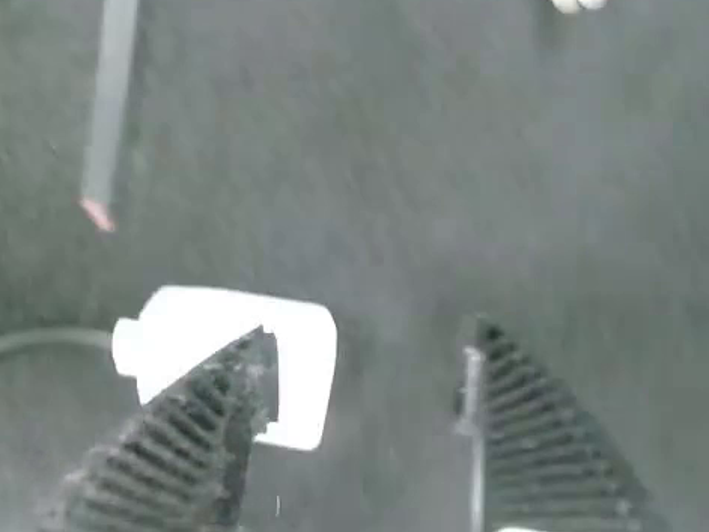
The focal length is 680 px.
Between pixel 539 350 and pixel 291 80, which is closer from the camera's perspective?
pixel 291 80

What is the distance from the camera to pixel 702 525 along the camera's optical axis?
0.776 feet

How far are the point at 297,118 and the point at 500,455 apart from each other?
10.9 cm

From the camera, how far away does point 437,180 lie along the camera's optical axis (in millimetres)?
186

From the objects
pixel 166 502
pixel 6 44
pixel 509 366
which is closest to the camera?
pixel 166 502

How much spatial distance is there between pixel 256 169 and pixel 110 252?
46 millimetres

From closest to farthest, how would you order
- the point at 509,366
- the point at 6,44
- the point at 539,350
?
the point at 509,366, the point at 6,44, the point at 539,350

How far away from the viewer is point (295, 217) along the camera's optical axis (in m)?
0.185

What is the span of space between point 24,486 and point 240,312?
88mm

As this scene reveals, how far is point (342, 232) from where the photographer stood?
0.188 m

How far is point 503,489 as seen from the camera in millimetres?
92

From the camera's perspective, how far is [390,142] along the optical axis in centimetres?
18.1

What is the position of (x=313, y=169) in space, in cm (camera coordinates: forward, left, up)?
(18.1, 1.1, 2.6)

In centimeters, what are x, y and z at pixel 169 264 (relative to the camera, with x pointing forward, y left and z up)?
(18.6, 5.1, 0.0)

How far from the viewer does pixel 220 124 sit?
0.175 metres

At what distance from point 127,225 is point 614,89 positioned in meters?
0.134

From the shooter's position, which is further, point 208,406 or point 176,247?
point 176,247

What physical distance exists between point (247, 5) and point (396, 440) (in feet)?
0.434

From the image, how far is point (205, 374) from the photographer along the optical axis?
114mm

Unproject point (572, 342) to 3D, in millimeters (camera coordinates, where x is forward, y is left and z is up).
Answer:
(207, -65, -23)

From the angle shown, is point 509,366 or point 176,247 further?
point 176,247

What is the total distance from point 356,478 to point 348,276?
0.222ft

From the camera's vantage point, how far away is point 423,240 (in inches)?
7.54
